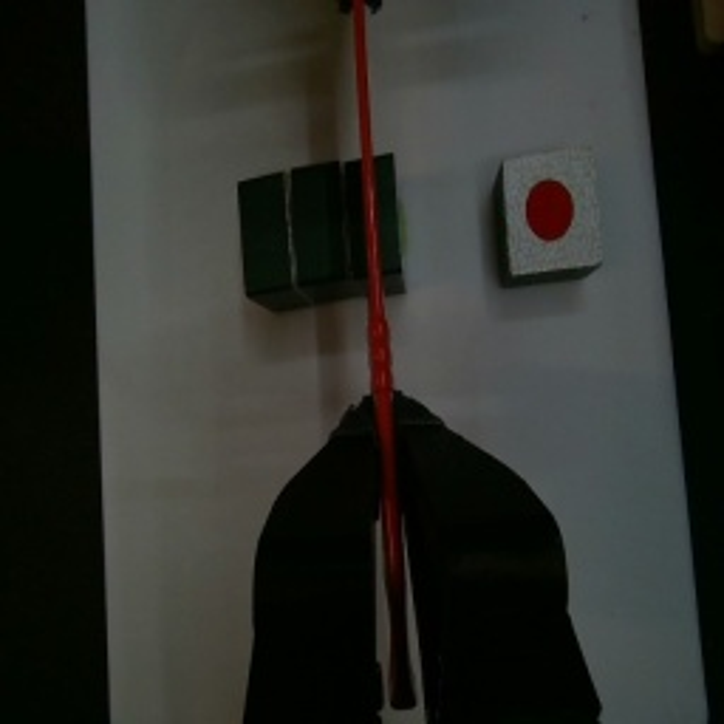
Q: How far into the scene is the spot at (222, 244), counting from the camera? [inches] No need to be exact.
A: 8 in
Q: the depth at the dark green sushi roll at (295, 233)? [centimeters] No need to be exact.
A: 17 cm
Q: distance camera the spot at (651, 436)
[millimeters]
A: 185 mm
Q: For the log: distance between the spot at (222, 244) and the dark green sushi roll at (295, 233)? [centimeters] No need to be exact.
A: 6 cm
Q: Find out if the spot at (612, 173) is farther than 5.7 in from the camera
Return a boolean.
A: true
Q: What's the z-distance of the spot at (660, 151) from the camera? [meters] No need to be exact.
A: 0.19 m
